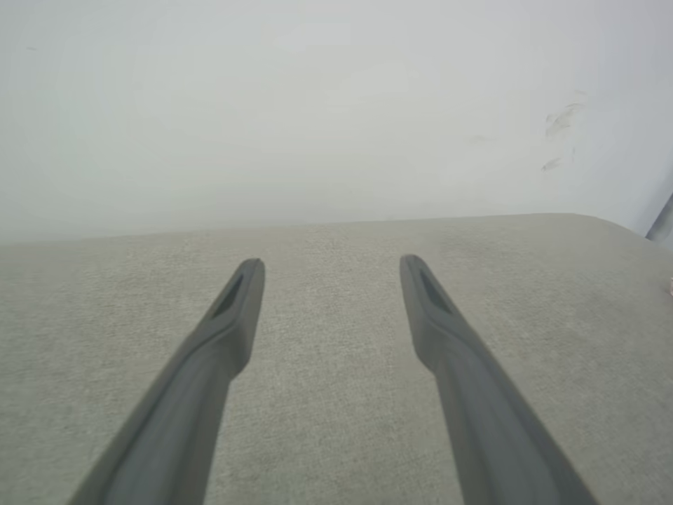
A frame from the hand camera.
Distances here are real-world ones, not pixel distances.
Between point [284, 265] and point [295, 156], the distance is 266 mm.
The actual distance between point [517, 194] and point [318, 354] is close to 651 mm.
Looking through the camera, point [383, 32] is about 473 mm away.
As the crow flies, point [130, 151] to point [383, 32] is 391 mm.
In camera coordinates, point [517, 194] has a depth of 713 mm.
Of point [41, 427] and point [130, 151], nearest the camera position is point [41, 427].
